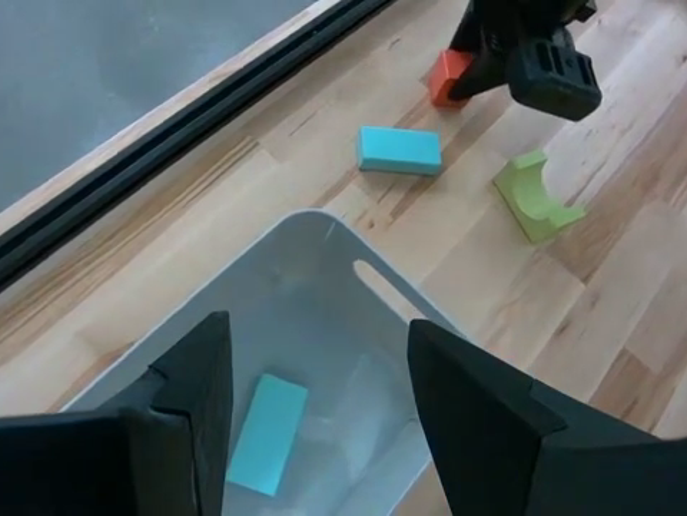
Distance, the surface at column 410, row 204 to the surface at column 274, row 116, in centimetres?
12.3 cm
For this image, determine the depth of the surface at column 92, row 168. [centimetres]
29.9 cm
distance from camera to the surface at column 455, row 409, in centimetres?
8.2 cm
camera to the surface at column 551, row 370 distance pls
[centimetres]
32.9 cm
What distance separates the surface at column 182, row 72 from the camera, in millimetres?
1376 mm
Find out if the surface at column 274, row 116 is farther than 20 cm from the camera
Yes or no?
yes
